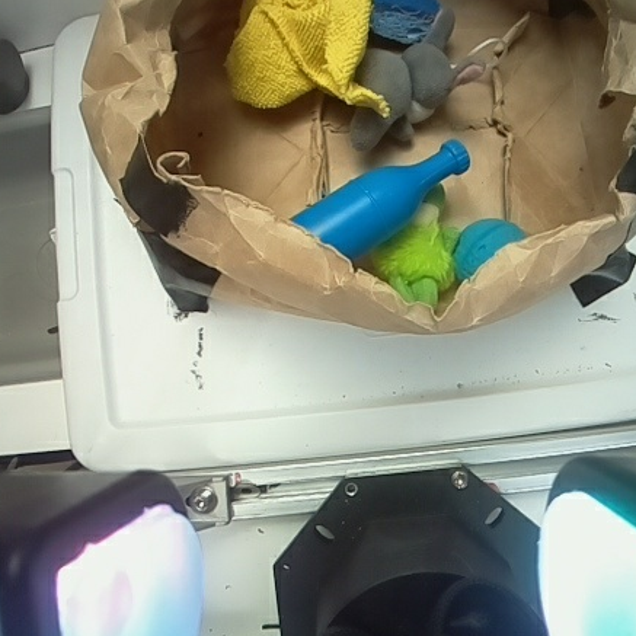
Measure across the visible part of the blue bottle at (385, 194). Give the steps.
Actual size: about 3.0 cm
Edge pixels: (371, 171), (404, 224)
Size in the image = sqrt((404 - 371)^2 + (224 - 171)^2) = 62 px
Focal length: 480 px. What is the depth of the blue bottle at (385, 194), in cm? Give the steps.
Distance = focal length * actual size / size in the image = 480 * 3.0 / 62 = 23.2 cm
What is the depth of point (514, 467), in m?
0.28
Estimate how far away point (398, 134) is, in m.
0.27
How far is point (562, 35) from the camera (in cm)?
27.9
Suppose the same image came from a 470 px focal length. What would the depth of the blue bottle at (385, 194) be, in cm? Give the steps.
Distance = focal length * actual size / size in the image = 470 * 3.0 / 62 = 22.7 cm
